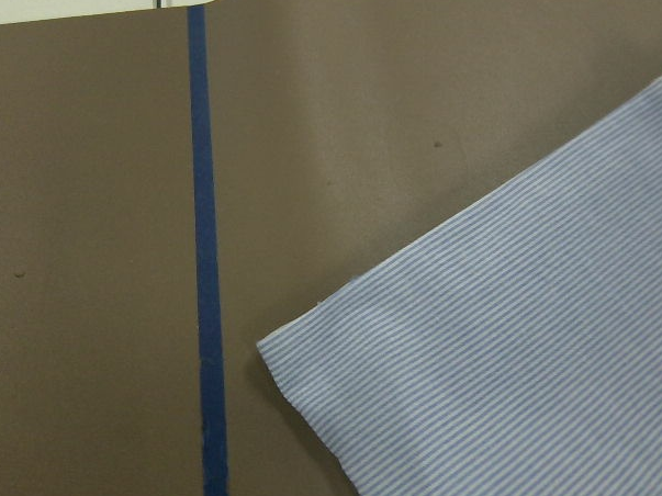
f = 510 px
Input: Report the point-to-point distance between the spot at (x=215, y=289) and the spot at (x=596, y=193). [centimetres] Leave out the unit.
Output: 18.1
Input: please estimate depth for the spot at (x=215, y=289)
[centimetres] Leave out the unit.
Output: 22.8
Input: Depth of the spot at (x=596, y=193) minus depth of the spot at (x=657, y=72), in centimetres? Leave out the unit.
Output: -4.2
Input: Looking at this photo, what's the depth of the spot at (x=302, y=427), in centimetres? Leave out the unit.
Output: 20.6
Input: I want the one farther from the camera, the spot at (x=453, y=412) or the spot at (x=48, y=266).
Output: spot at (x=48, y=266)
